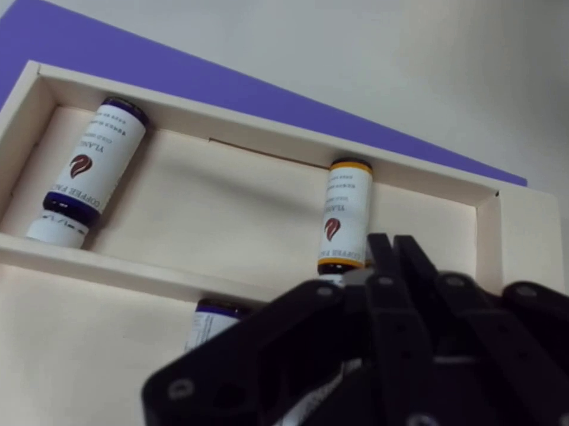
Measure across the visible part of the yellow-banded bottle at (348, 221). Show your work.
Real size ≈ 2.3 cm
Endpoints: (323, 218), (369, 224)
Size in pixels = √((369 − 323)² + (224 − 218)²) = 46 px
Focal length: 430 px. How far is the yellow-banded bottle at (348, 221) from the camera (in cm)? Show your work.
Distance = focal length × real size / size in pixels = 430 × 2.3 / 46 = 21.5 cm
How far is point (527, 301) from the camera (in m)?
0.117
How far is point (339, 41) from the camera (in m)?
0.294
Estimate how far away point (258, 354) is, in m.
0.094
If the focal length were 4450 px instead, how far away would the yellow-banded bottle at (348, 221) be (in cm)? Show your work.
Distance = focal length × real size / size in pixels = 4450 × 2.3 / 46 = 222.5 cm
